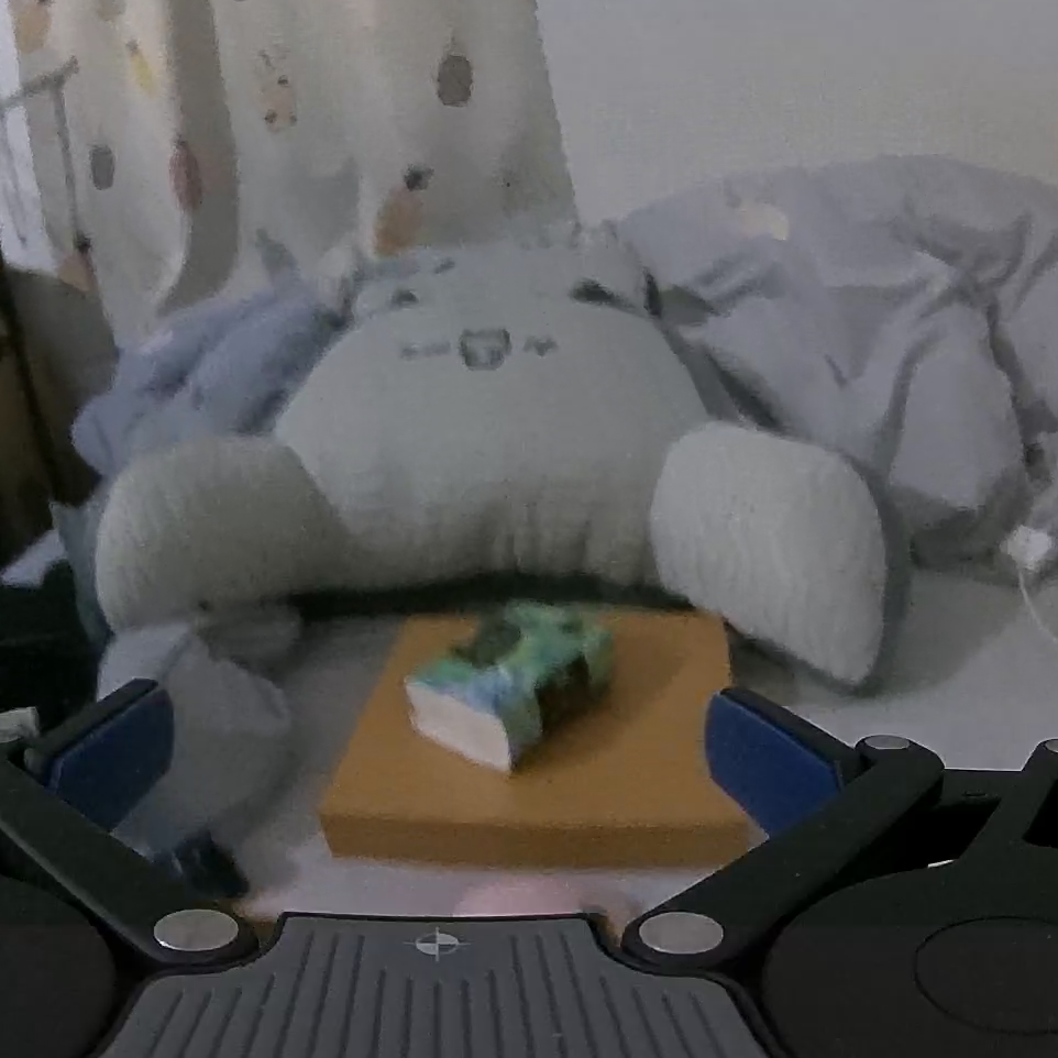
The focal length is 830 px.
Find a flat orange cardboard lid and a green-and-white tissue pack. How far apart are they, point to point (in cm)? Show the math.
Flat orange cardboard lid: pixel (538, 785), depth ≈ 52.4 cm
Green-and-white tissue pack: pixel (516, 675), depth ≈ 55.6 cm
Difference in the image plane ≈ 7.1 cm
Depth difference = 55.6 - 52.4 = 3.2 cm
Straight-line distance = √(difference in the image plane² + depth difference²) = √(7.1² + 3.2²) = 7.8 cm
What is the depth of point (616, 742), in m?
0.547
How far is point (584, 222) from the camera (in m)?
1.300
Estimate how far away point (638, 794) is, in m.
0.498
